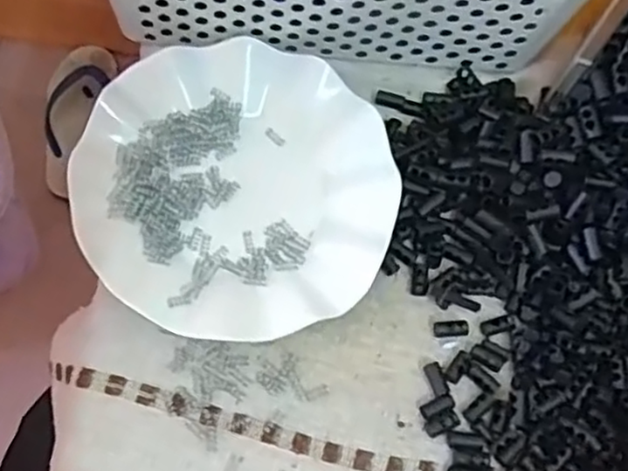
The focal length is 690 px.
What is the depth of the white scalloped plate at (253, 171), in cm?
39.8
